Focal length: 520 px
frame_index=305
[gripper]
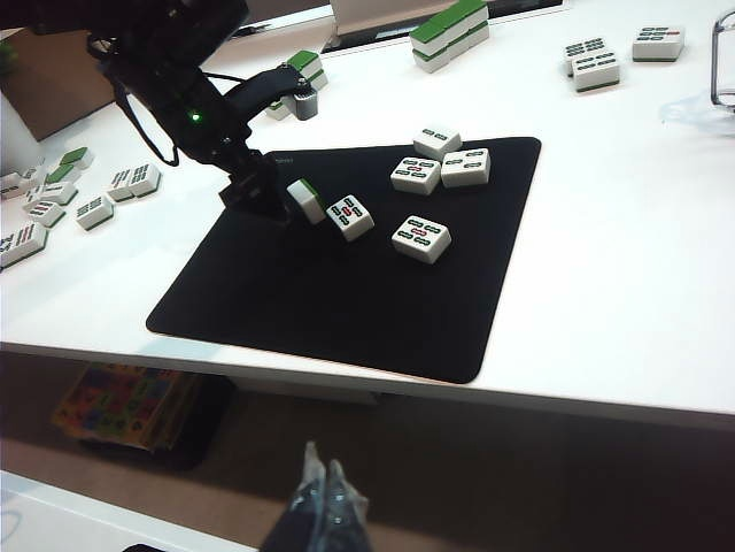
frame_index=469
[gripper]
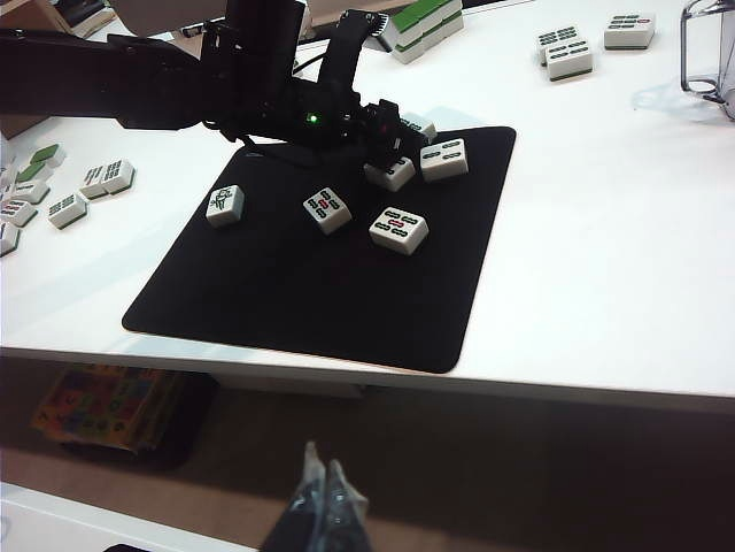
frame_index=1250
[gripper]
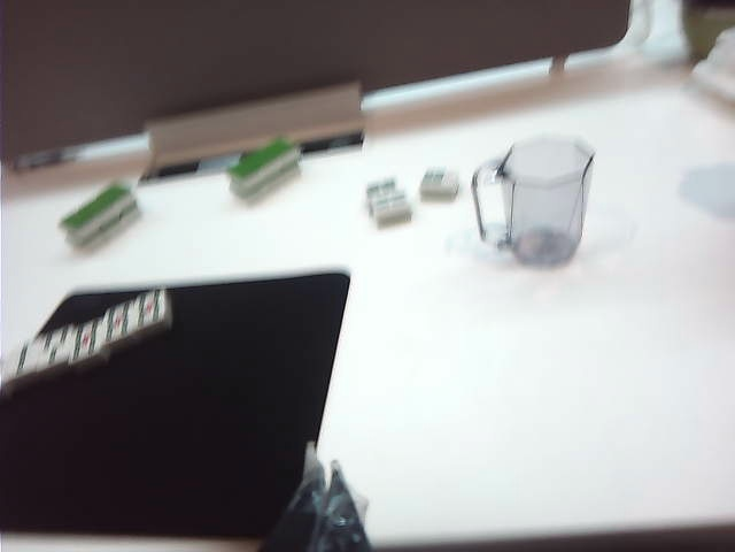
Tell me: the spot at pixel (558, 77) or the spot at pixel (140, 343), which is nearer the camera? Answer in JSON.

{"answer": "spot at pixel (140, 343)"}

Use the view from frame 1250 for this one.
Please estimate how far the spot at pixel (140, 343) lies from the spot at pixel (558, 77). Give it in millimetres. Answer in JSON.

{"answer_mm": 717}

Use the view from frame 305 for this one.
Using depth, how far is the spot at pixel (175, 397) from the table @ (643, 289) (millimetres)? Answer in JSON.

{"answer_mm": 1136}

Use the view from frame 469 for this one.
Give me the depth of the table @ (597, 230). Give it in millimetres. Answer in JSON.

{"answer_mm": 425}

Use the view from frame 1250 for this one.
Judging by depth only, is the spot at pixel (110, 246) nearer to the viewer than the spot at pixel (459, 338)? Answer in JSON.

{"answer": false}

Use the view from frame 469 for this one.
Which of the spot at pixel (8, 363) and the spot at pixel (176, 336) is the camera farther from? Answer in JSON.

{"answer": "spot at pixel (8, 363)"}

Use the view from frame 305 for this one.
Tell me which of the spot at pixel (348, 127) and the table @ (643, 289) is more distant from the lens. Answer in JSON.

{"answer": "spot at pixel (348, 127)"}

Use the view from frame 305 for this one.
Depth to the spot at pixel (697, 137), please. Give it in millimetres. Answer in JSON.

{"answer_mm": 468}

